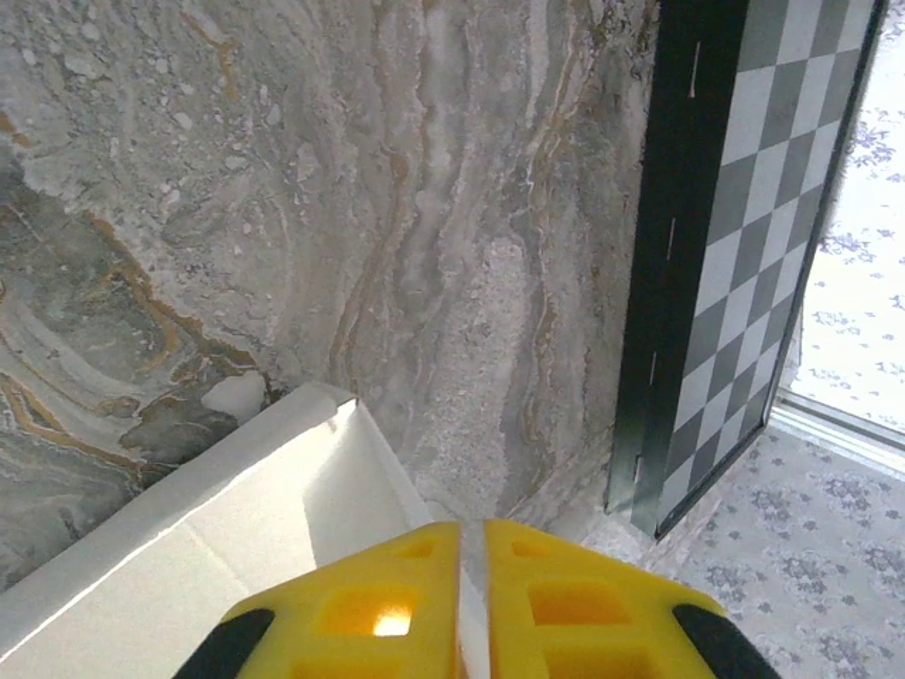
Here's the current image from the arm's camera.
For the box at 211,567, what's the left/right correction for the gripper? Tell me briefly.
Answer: 81 mm to the left, roughly.
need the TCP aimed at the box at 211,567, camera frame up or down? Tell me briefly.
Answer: Down, as the camera sees it.
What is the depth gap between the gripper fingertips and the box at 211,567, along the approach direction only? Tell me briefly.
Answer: Roughly 57 mm ahead of the tips.
